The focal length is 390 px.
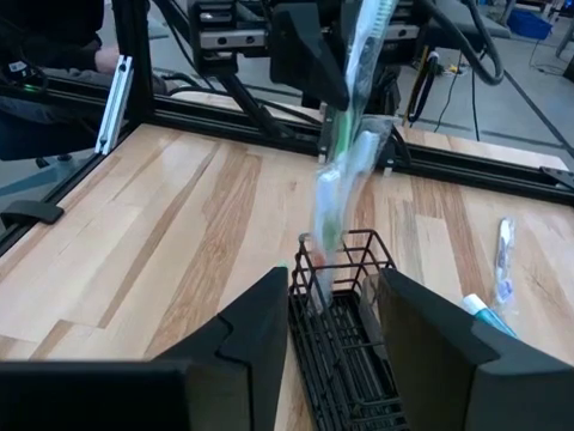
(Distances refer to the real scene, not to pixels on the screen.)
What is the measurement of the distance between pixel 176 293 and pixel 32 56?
1.816ft

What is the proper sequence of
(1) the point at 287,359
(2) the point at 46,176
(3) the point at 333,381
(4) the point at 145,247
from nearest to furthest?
(3) the point at 333,381
(1) the point at 287,359
(4) the point at 145,247
(2) the point at 46,176

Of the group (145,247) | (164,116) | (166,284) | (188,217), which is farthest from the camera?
(164,116)

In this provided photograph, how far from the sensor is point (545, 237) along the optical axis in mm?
542

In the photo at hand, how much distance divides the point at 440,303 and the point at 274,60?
0.24 metres

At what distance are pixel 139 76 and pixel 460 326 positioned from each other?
64.7cm

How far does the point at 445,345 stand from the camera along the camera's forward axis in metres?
0.07

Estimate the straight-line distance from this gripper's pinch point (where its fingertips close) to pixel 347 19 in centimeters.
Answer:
21.3

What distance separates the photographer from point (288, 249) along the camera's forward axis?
0.47 meters

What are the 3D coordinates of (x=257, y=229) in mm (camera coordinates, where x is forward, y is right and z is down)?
(488, -36, 17)

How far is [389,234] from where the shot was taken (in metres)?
0.51

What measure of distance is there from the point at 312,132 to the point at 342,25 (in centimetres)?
40.4

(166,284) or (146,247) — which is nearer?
(166,284)

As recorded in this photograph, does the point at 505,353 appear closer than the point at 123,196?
Yes

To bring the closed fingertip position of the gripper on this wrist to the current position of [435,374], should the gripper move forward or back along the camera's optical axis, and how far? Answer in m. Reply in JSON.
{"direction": "back", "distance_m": 0.039}

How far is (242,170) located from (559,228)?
48.0 cm

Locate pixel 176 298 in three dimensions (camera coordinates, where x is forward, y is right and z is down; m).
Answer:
(0.391, -0.111, 0.083)

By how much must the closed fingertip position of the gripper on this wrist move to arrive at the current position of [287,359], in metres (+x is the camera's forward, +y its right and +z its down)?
(0.244, -0.013, 0.112)

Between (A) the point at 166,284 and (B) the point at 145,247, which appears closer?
(A) the point at 166,284

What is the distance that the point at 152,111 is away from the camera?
0.65 metres

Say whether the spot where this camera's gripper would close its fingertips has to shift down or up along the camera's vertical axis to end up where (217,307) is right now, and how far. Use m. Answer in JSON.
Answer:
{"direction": "down", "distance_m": 0.072}

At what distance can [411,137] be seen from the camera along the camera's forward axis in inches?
28.56

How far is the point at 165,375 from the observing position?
0.116ft

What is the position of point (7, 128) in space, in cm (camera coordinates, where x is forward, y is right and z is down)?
(118.1, -83.9, -26.1)

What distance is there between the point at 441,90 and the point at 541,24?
9.372 ft

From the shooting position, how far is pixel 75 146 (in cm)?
127.9

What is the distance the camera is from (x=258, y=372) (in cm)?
6.5
